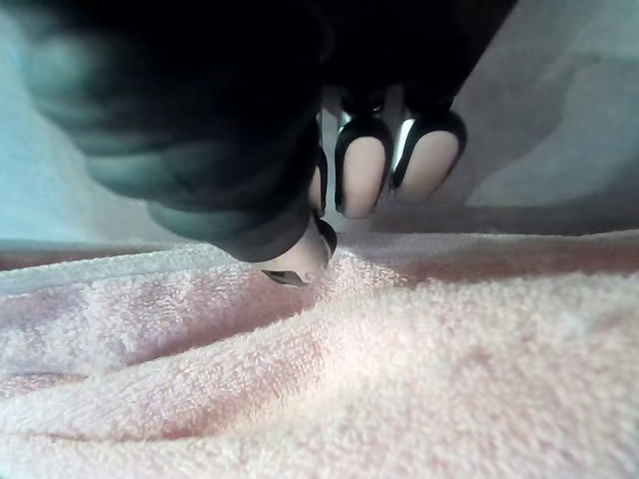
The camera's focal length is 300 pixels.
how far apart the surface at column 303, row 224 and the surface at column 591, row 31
Approximately 9.9 cm.

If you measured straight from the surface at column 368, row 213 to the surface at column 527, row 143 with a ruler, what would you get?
Roughly 6.0 cm in a straight line.

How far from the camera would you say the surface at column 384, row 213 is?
About 12.6 cm from the camera.

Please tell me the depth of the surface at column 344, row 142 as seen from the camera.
I'd say 9.4 cm.

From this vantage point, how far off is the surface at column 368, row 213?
About 11.3 cm.

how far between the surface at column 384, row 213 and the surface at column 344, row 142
roughly 4.1 cm

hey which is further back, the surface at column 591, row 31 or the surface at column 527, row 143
The surface at column 527, row 143 lies farther out.

